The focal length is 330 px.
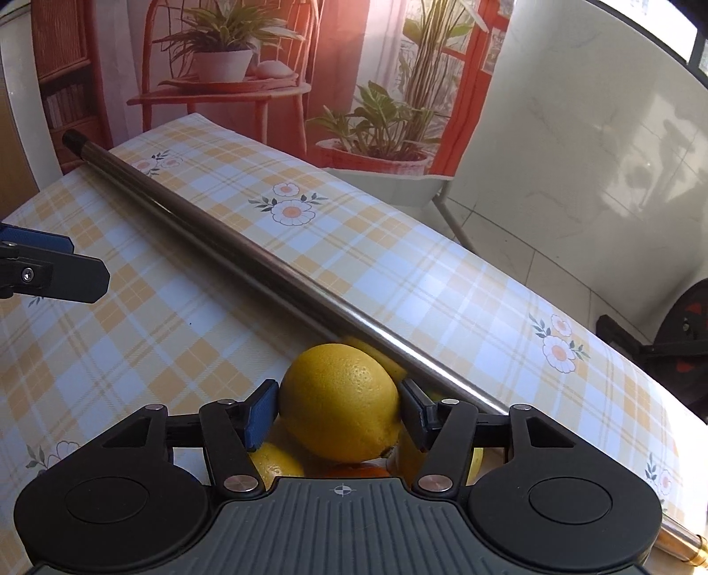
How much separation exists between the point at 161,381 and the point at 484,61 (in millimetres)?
969

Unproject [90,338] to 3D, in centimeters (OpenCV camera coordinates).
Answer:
(-17.5, 2.1, 18.4)

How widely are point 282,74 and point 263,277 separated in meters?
0.68

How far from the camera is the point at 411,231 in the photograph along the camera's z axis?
29.8cm

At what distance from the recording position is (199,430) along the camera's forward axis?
83mm

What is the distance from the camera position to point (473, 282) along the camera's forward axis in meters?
0.27

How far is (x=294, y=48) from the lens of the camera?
574 mm

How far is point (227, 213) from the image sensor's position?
275 mm

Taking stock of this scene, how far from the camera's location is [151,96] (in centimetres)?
58.0

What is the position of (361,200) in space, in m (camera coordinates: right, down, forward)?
(0.022, -0.109, 0.319)

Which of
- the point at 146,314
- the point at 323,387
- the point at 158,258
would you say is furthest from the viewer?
the point at 158,258

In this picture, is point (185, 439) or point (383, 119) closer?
point (185, 439)

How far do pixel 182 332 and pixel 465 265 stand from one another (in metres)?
0.23

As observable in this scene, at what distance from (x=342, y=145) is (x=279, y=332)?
0.76 metres

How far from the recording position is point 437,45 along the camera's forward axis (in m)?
0.59

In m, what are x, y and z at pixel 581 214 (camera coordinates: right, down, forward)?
(0.852, -0.335, 0.901)

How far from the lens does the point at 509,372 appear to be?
8.42 inches

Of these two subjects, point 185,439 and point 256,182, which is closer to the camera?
point 185,439

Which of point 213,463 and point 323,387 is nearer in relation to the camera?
point 213,463

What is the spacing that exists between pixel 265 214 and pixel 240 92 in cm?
57.7

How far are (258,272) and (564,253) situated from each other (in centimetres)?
123.6

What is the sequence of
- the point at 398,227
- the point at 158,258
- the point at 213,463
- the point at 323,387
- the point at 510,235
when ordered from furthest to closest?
the point at 510,235 > the point at 398,227 > the point at 158,258 > the point at 323,387 > the point at 213,463

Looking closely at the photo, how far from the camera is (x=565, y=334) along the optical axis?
24.7 centimetres
